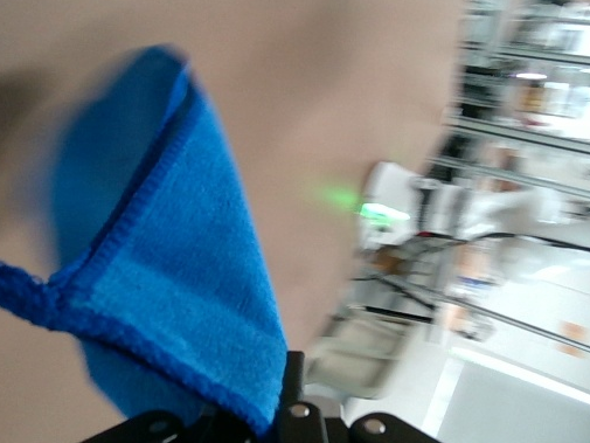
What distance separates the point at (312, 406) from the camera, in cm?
12.2 cm
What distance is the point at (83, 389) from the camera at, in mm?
445 mm
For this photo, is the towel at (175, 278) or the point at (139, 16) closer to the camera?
the towel at (175, 278)
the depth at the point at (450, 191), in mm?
938 mm
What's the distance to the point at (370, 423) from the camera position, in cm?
11.1 cm
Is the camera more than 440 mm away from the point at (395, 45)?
yes
